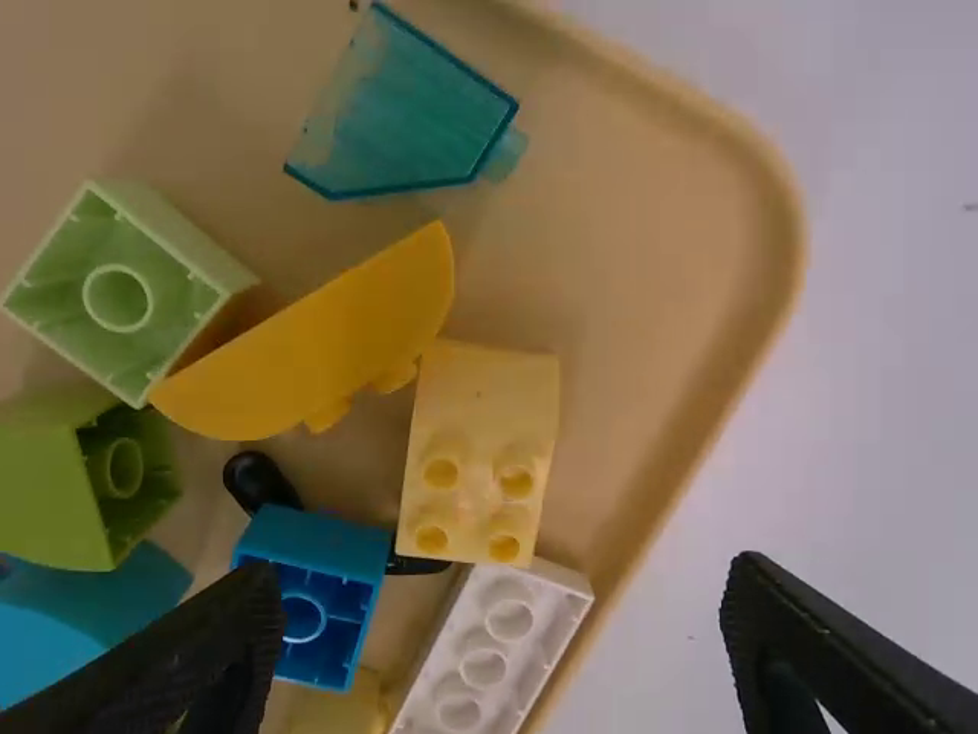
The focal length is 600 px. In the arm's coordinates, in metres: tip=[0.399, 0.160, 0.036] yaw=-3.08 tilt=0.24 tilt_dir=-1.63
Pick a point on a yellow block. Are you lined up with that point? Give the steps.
Yellow block: pixel (482, 450)
Where the gripper would land: (499, 486)
Offset right in the image ≈ -0.003 m
Offset up in the image ≈ 0.008 m
Image right, in the arm's axes = (cos(yaw), sin(yaw)) = (cos(-3.08), sin(-3.08)) = (-0.998, -0.062)
Image up, in the arm's axes = (-sin(yaw), cos(yaw)) = (0.062, -0.998)
Move = offset right · image right + offset up · image up = -0.003 · (-0.998, -0.062) + 0.008 · (0.062, -0.998) = (0.003, -0.008) m
Goal = tip + move = (0.399, 0.160) + (0.003, -0.008) = (0.402, 0.152) m
Distance to move = √(0.003² + (-0.008)²) = 0.009 m
Lined up (within 0.02 m)? 0.009 < 0.02, so yes
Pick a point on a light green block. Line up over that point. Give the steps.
Light green block: pixel (124, 292)
Where the gripper would land: (499, 486)
Offset right in the image ≈ -0.074 m
Offset up in the image ≈ 0.045 m
Image right, in the arm's axes = (cos(yaw), sin(yaw)) = (cos(-3.08), sin(-3.08)) = (-0.998, -0.062)
Image up, in the arm's axes = (-sin(yaw), cos(yaw)) = (0.062, -0.998)
Move = offset right · image right + offset up · image up = -0.074 · (-0.998, -0.062) + 0.045 · (0.062, -0.998) = (0.077, -0.040) m
Goal = tip + move = (0.399, 0.160) + (0.077, -0.040) = (0.476, 0.120) m
Distance to move = √(0.077² + (-0.040)²) = 0.087 m
Lined up before the move (within 0.02 m)? 0.087 ≥ 0.02, so no
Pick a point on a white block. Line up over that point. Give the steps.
White block: pixel (492, 650)
Where the gripper would land: (499, 486)
Offset right in the image ≈ -0.002 m
Offset up in the image ≈ -0.052 m
Image right, in the arm's axes = (cos(yaw), sin(yaw)) = (cos(-3.08), sin(-3.08)) = (-0.998, -0.062)
Image up, in the arm's axes = (-sin(yaw), cos(yaw)) = (0.062, -0.998)
Move = offset right · image right + offset up · image up = -0.002 · (-0.998, -0.062) + (-0.052) · (0.062, -0.998) = (-0.001, 0.052) m
Goal = tip + move = (0.399, 0.160) + (-0.001, 0.052) = (0.398, 0.212) m
Distance to move = √((-0.001)² + 0.052²) = 0.052 m
Lined up before the move (within 0.02 m)? 0.052 ≥ 0.02, so no
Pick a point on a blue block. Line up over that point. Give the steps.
Blue block: pixel (314, 594)
Where the gripper would land: (499, 486)
Offset right in the image ≈ -0.040 m
Offset up in the image ≈ -0.022 m
Image right, in the arm's axes = (cos(yaw), sin(yaw)) = (cos(-3.08), sin(-3.08)) = (-0.998, -0.062)
Image up, in the arm's axes = (-sin(yaw), cos(yaw)) = (0.062, -0.998)
Move = offset right · image right + offset up · image up = -0.040 · (-0.998, -0.062) + (-0.022) · (0.062, -0.998) = (0.039, 0.024) m
Goal = tip + move = (0.399, 0.160) + (0.039, 0.024) = (0.438, 0.184) m
Distance to move = √(0.039² + 0.024²) = 0.046 m
Lined up before the move (within 0.02 m)? 0.046 ≥ 0.02, so no
